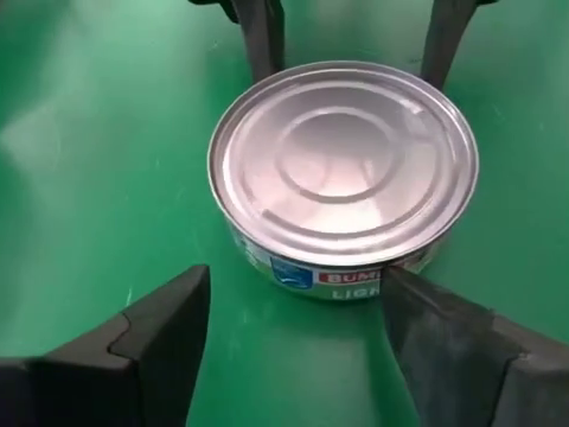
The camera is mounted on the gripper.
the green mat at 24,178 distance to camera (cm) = 17.5
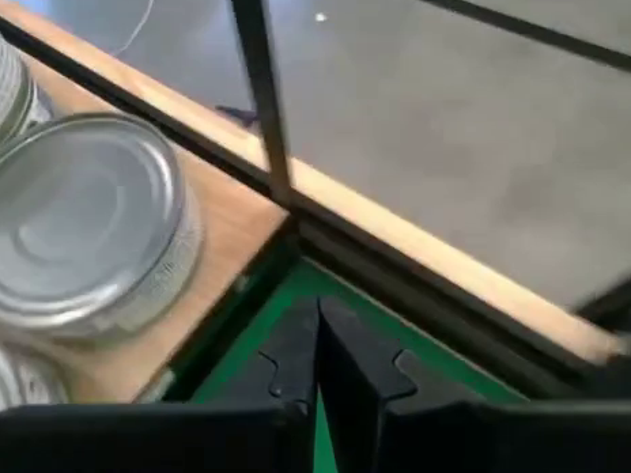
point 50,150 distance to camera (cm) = 15.3
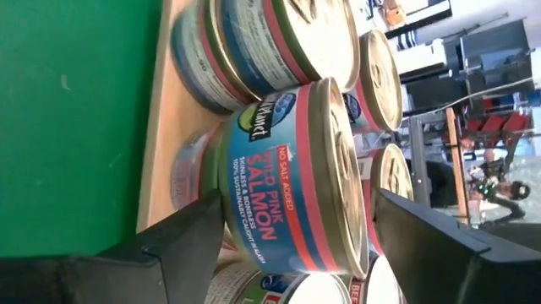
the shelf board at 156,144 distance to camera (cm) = 14.8
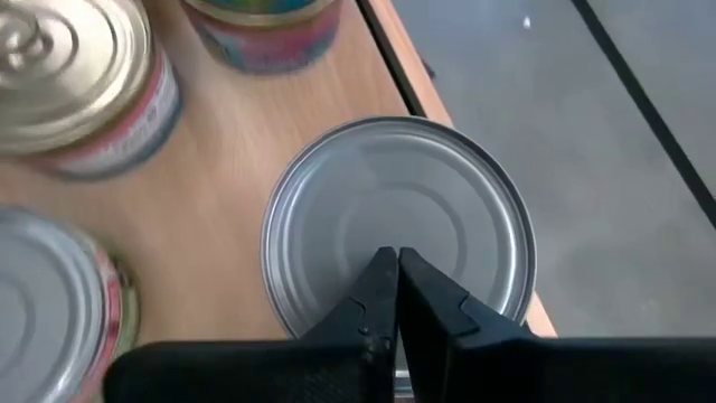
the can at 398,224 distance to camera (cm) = 11.5
